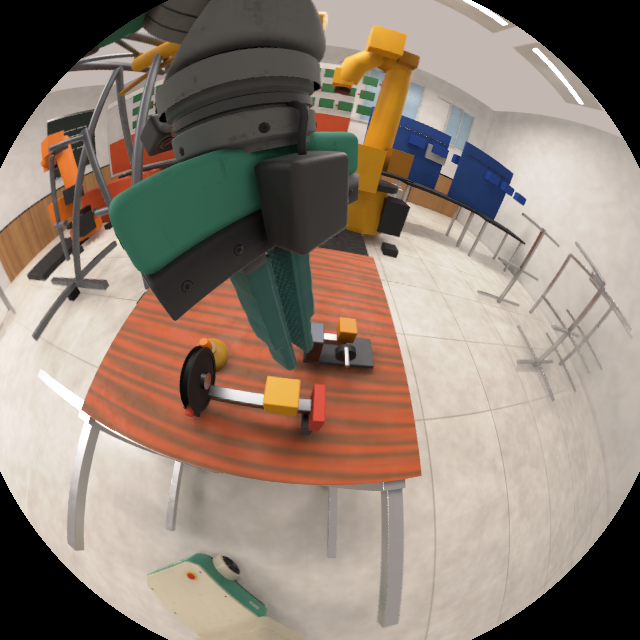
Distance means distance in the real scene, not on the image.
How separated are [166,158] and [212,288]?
506.4 centimetres

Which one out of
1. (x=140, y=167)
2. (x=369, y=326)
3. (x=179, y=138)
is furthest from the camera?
(x=140, y=167)

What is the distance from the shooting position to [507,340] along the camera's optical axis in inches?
71.09

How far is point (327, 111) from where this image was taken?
2.407 meters

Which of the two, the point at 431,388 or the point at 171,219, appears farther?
the point at 431,388

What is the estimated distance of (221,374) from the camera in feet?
1.331

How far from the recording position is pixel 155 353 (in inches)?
15.70

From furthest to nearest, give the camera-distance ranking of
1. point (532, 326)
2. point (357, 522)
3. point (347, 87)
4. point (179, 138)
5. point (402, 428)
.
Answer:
point (532, 326) → point (347, 87) → point (357, 522) → point (402, 428) → point (179, 138)

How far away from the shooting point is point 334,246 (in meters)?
2.151

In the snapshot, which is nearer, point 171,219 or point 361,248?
point 171,219

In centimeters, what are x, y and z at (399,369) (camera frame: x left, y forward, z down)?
(-19.3, 48.4, 12.0)

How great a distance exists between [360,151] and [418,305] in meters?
1.681

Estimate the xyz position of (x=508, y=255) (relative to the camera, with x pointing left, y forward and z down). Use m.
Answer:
(-4.635, 3.628, -1.586)

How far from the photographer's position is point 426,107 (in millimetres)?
3212

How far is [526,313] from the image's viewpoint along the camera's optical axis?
2401 millimetres

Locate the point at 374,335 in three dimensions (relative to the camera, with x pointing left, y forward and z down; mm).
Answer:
(-143, 547, 41)

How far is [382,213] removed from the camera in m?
2.349

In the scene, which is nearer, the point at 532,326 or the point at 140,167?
the point at 140,167

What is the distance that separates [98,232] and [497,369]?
6.335m

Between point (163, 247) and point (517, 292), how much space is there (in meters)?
4.836

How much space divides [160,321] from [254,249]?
55.4cm

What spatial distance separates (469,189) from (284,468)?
4.660m

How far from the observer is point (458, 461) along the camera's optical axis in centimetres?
93.0
